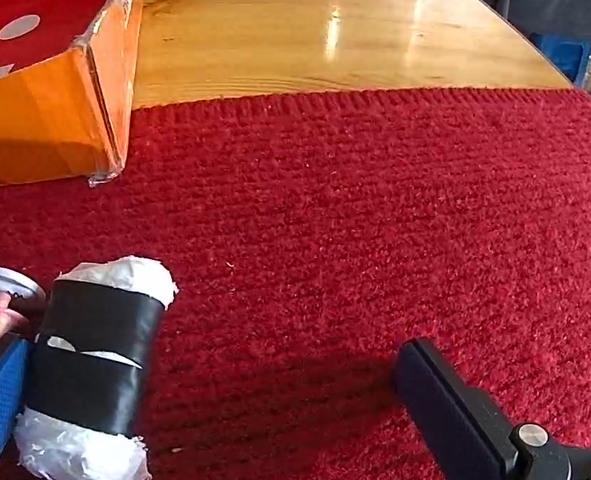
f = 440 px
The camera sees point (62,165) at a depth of 13.8 cm.
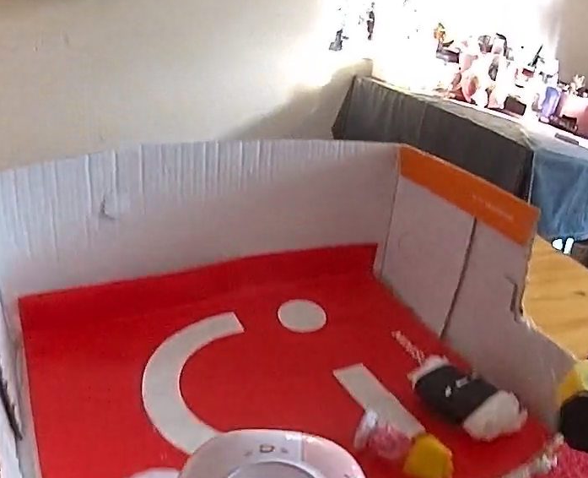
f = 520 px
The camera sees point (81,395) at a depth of 24.8 cm.
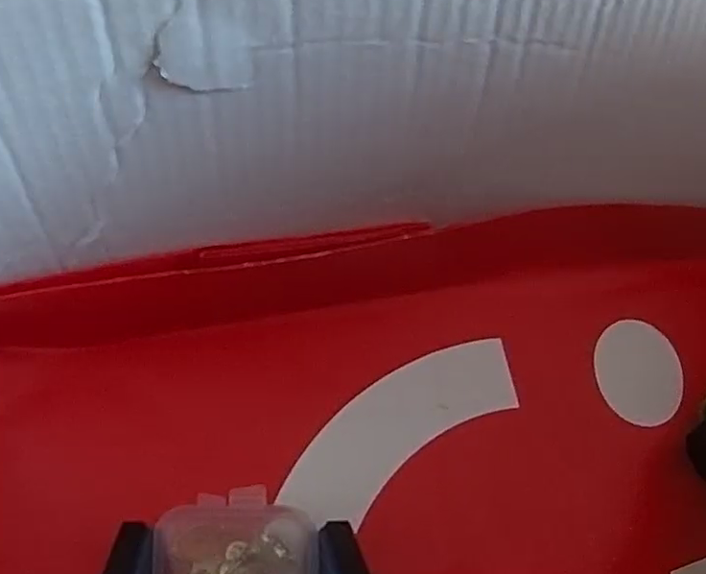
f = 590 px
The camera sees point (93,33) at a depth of 8.4 cm.
